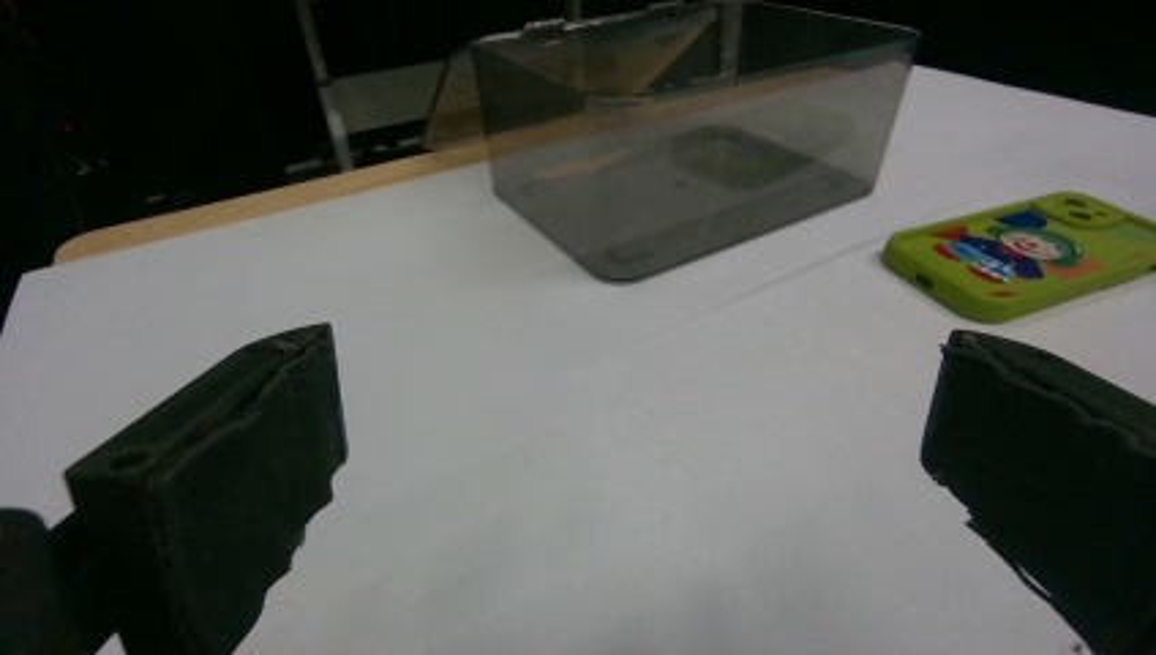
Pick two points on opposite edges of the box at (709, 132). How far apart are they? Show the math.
True size ≈ 25.8 cm
Endpoints: (491, 165), (899, 105)
Apparent size = √((899 − 491)² + (165 − 105)²) = 412 px
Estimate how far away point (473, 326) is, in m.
0.300
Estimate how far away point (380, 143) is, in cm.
173.0
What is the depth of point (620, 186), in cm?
29.0
